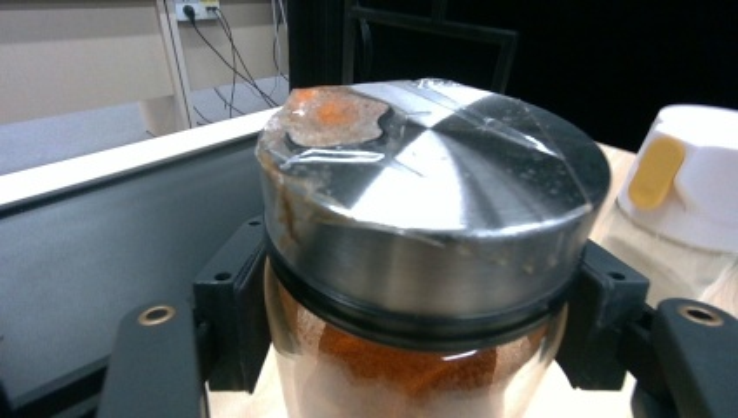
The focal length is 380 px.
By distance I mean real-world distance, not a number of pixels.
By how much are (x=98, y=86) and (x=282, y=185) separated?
163.1cm

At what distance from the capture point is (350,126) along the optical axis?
0.079 m

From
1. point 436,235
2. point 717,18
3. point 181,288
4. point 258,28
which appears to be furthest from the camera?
point 258,28

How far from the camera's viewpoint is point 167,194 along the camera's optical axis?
0.336 metres

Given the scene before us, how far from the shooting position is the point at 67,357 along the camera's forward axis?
202mm

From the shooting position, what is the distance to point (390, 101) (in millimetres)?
91

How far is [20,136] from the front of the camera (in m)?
1.327

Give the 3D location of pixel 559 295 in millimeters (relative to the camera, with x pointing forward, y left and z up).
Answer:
(70, -35, -16)

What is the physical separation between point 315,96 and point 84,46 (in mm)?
1579

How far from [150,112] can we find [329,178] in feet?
5.835

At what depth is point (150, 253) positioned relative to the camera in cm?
27.2

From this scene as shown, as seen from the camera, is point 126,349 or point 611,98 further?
point 611,98

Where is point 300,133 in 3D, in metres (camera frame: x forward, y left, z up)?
(0.075, 0.014, 0.015)

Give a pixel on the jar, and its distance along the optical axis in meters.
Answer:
(427,199), 0.060 meters

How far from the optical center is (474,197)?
0.061 m

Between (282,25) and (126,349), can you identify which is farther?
(282,25)

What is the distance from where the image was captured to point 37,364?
0.649 feet

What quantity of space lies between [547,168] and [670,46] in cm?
95.7
